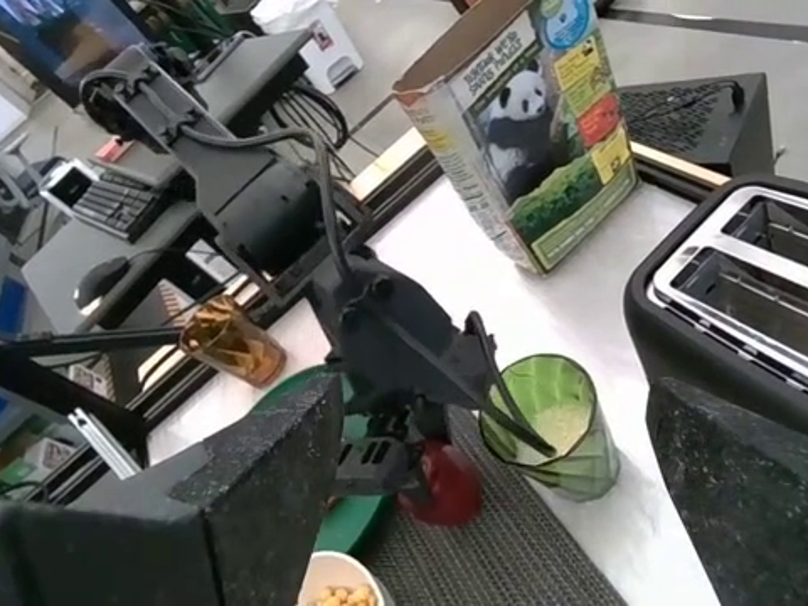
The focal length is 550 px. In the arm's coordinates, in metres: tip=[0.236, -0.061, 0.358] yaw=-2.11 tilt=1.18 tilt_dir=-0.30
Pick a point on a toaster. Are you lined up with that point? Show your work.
Toaster: at (802, 297)
Spot straight below the gripper: below the image
Error right in the image ≈ 0.102 m
Error up in the image ≈ 0.140 m
Image right, in the arm's axes = (cos(yaw), sin(yaw)) = (cos(-2.11), sin(-2.11)) = (-0.513, -0.858)
Image up, in the arm's axes = (-sin(yaw), cos(yaw)) = (0.858, -0.513)
Move = error right × image right + error up × image up = 0.102 × (-0.513, -0.858) + 0.140 × (0.858, -0.513) = (0.068, -0.159) m
New position = tip + move = (0.236, -0.061) + (0.068, -0.159) = (0.304, -0.220) m
Distance to move = √(0.068² + (-0.159)²) = 0.173 m
Lined up (within 0.02 m)? 0.173 ≥ 0.02, so no
